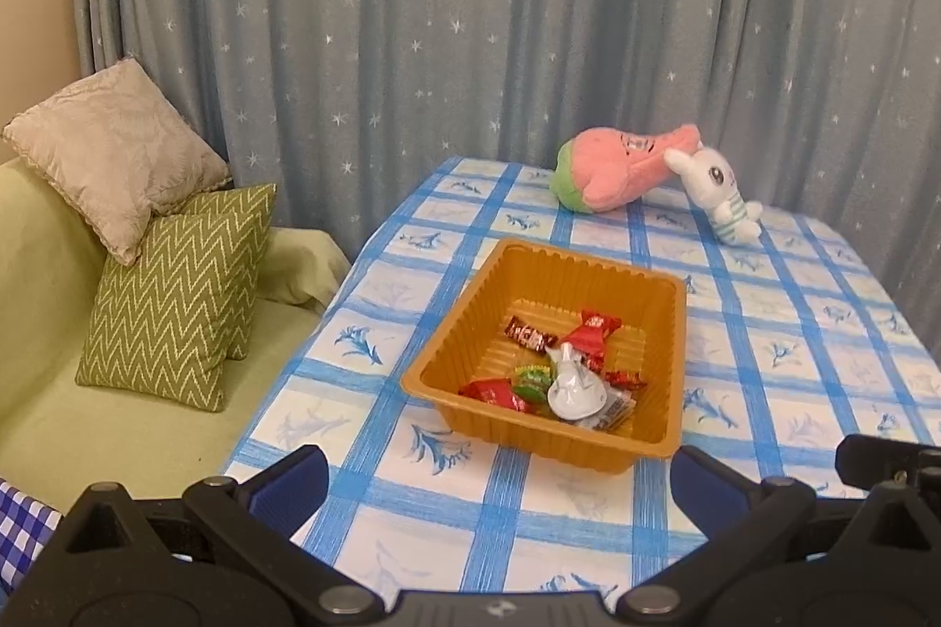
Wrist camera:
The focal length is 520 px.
Say which is nearer to the lens: the green zigzag cushion @ (179, 300) or the white silvery packet @ (574, 388). Return JSON.
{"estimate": "white silvery packet"}
Tell me how wide the orange plastic tray @ (469, 328) is. (in centimeters) Return JSON.
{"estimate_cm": 21.4}
If you measured straight from the white bunny plush @ (722, 195) to the orange plastic tray @ (469, 328) with a ruler, what would you get? (in centimeters) Return JSON.
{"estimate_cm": 48.1}
Which is farther from the spot the photo was taken from, the orange plastic tray @ (469, 328) or the white bunny plush @ (722, 195)? Return JSON.
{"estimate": "white bunny plush"}
Given the blue-checked tablecloth @ (795, 342) and the pink plush @ (616, 174), return the one farther from the camera. Return JSON.
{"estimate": "pink plush"}
